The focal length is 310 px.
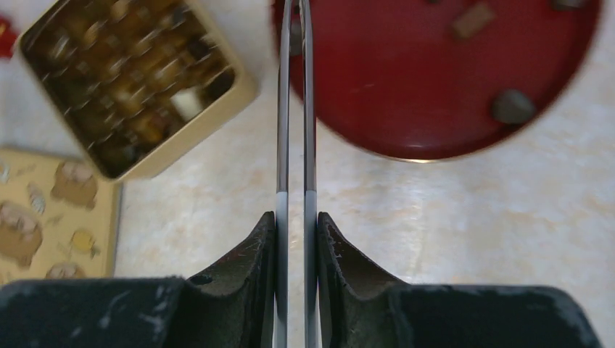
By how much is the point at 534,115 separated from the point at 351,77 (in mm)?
176

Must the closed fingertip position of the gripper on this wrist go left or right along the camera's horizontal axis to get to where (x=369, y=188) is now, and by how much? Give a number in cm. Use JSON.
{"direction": "right", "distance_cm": 7.0}

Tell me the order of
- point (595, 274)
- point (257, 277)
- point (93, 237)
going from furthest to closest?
point (93, 237)
point (595, 274)
point (257, 277)

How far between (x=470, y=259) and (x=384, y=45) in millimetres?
239

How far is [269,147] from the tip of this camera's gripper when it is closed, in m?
0.208

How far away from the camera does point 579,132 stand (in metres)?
0.304

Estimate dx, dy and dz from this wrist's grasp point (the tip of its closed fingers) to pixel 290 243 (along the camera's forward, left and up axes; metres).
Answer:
(0.199, 0.015, -0.055)

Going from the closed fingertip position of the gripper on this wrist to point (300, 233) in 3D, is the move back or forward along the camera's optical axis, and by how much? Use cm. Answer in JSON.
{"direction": "forward", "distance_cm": 19.6}

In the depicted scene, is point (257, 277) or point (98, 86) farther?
point (98, 86)

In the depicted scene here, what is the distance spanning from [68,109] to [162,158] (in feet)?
0.348

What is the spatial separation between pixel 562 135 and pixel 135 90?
43.4cm

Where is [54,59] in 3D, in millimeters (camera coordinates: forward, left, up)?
(326, 267, 123)

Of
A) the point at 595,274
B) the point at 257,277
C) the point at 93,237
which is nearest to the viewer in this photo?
the point at 257,277

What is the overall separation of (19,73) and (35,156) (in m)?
0.108

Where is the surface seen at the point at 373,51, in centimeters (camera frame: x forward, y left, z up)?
(32.2, -6.8, 12.9)

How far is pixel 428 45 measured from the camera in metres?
0.315

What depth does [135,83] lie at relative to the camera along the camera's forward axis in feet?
1.055

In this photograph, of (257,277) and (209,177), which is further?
(209,177)

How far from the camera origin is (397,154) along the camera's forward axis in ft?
1.023

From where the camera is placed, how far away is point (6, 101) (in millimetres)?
386

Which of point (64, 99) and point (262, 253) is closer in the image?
point (262, 253)

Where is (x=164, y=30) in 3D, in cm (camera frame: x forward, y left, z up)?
(31.9, 14.7, 14.9)

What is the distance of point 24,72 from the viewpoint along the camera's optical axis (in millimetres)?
381

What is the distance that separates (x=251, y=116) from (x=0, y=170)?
12.59 inches

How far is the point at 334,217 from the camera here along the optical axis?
341 mm

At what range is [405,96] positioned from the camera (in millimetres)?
321

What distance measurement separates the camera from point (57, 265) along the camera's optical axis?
37.6 centimetres
